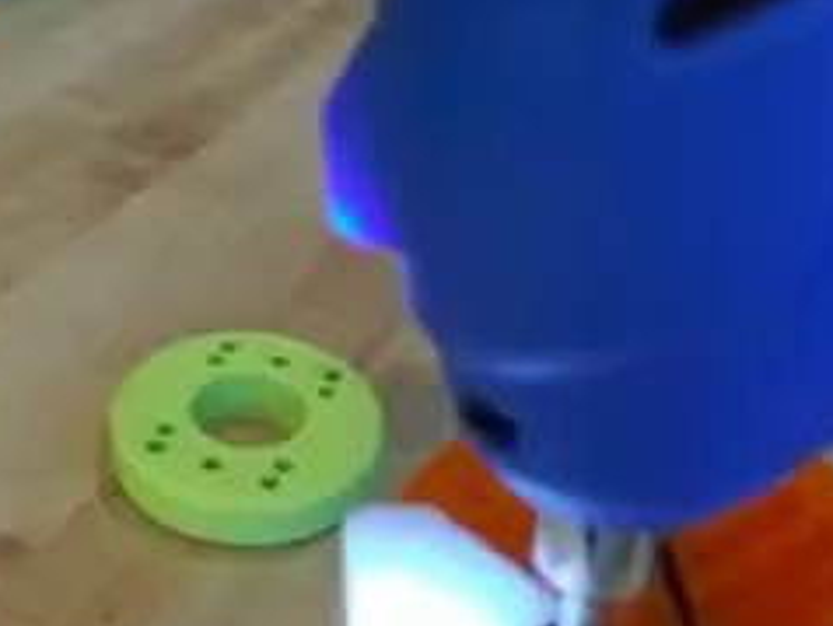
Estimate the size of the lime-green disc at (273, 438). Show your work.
Physical size ≈ 8.7 cm
Opposite edges: (110, 438), (383, 438)
Apparent size = 383 - 110 = 273 px
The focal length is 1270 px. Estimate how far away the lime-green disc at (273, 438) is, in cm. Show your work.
Depth = focal length · physical size / apparent size = 1270 · 8.7 / 273 = 40.5 cm
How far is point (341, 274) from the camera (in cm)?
51.4
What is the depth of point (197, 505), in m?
0.380
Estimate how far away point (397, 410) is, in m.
0.448
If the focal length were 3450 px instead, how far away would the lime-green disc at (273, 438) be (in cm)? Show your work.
Depth = focal length · physical size / apparent size = 3450 · 8.7 / 273 = 109.9 cm
